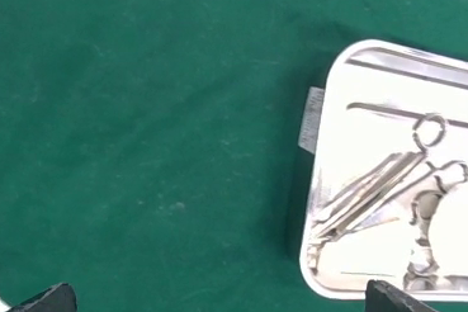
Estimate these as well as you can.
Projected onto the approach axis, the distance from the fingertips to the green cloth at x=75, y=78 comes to 6.5in.
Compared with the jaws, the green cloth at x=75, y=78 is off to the left.
